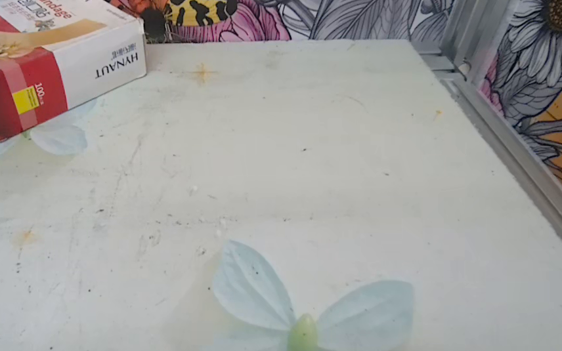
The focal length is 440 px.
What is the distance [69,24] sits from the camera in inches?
12.71

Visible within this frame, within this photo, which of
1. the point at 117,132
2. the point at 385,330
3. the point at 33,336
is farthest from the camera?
the point at 117,132

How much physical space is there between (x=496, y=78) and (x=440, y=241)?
266 millimetres

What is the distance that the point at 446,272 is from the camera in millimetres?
252

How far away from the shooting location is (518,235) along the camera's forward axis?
0.919 feet

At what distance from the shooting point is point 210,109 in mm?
335

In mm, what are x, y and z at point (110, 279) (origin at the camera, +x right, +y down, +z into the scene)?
(-90, 52, 218)

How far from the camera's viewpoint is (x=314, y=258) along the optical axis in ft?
0.810

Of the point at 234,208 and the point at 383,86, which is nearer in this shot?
the point at 234,208

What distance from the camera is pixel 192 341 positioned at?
0.663 feet

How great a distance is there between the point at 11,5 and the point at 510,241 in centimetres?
38.8

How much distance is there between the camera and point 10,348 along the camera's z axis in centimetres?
18.6

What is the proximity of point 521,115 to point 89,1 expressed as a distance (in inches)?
15.51

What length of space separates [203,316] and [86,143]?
5.98 inches

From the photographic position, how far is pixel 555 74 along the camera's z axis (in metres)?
0.403

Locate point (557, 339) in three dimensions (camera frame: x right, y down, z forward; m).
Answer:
(0.132, 0.075, 0.233)

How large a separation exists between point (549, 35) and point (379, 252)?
270mm

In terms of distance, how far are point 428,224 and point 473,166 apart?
0.070 meters

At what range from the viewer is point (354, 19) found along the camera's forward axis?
0.464 metres

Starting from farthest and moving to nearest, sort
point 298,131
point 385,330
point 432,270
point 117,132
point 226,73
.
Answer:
point 226,73 > point 298,131 > point 117,132 > point 432,270 > point 385,330

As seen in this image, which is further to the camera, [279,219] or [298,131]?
[298,131]

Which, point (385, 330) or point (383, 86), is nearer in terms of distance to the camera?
point (385, 330)

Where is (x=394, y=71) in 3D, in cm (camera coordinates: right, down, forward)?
(9.4, -8.3, 40.4)
